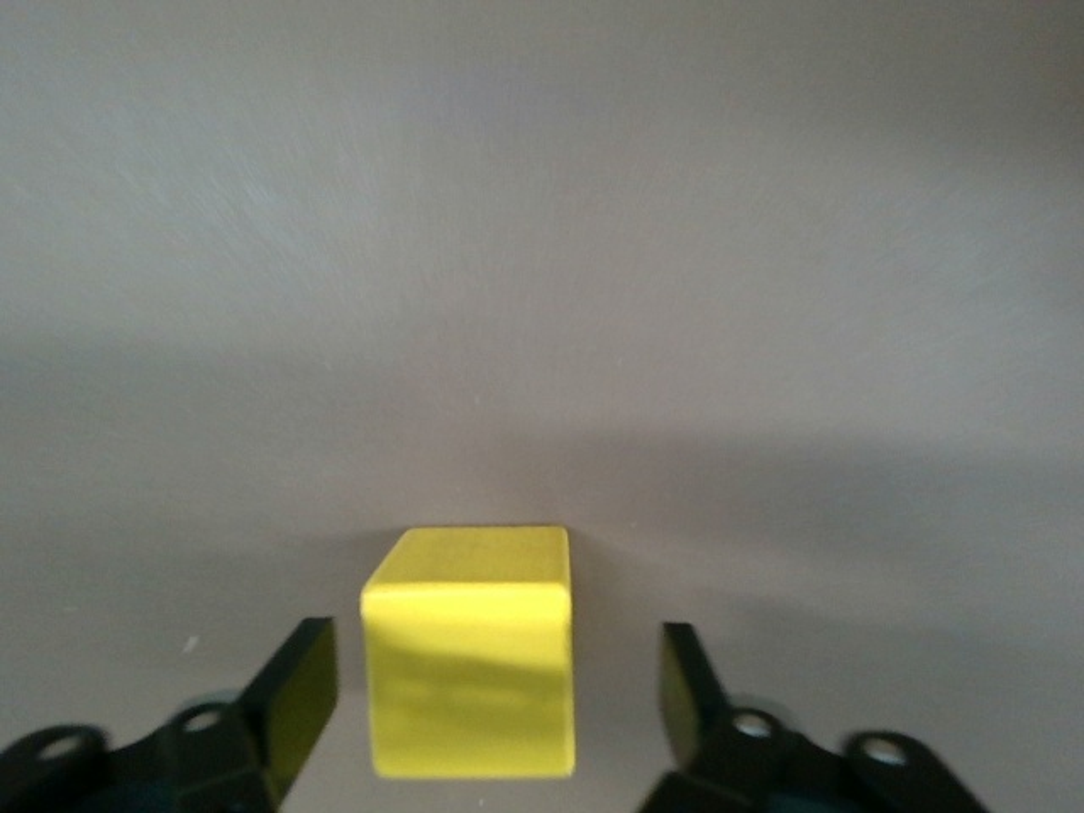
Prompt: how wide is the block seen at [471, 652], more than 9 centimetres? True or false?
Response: False.

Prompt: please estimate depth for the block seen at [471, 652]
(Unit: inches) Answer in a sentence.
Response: The range from the camera to the block seen at [471, 652] is 6.1 inches.

